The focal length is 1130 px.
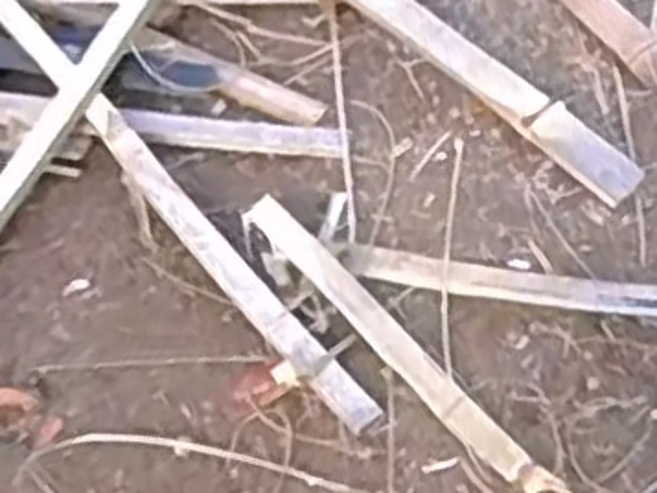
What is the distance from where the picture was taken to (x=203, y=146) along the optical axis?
3.423ft

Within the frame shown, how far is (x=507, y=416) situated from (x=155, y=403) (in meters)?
0.279

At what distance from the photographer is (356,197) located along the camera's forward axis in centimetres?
100.1

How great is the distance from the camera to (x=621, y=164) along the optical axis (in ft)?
3.130

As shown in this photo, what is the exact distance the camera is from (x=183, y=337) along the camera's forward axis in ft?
3.111

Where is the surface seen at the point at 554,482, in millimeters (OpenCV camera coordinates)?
(163, 171, 803)

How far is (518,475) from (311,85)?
0.458 m

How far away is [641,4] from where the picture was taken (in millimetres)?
1087

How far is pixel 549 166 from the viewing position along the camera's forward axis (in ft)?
3.190

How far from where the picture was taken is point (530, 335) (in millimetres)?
883

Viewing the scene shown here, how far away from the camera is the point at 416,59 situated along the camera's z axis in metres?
1.068

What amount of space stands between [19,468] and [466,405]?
1.122ft

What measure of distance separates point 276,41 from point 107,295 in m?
0.310

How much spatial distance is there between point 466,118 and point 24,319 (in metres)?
0.419

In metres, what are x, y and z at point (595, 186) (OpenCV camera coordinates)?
(0.229, -0.051, 0.951)

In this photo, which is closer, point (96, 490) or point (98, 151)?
point (96, 490)

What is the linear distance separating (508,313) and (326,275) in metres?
0.150

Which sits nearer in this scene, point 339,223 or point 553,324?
point 553,324

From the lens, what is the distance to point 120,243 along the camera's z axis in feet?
3.337

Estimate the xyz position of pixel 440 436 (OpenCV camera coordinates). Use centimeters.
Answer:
(8.4, 14.3, 84.4)
